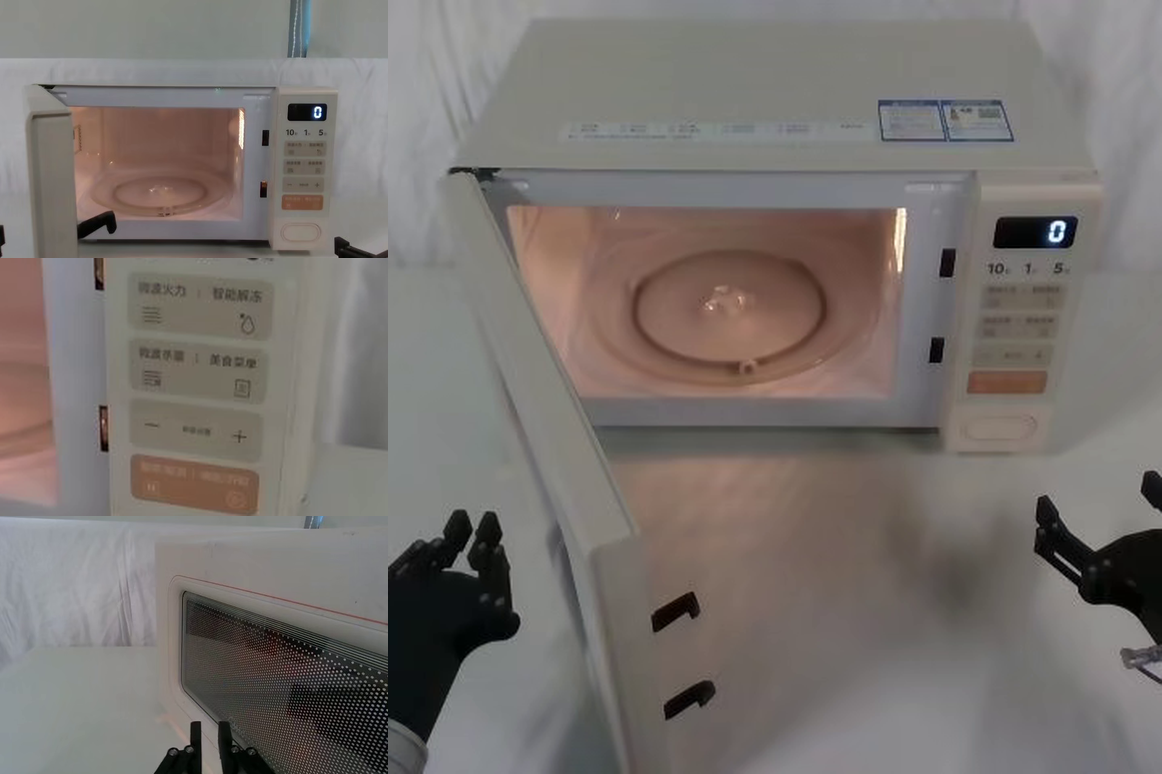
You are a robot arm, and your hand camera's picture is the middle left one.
(1) From where this photo was taken, how far away is the orange key at 189,486 in inches?
Solution: 11.1
(2) From end to end, how long is the orange key at 189,486 in inches?
Solution: 2.3
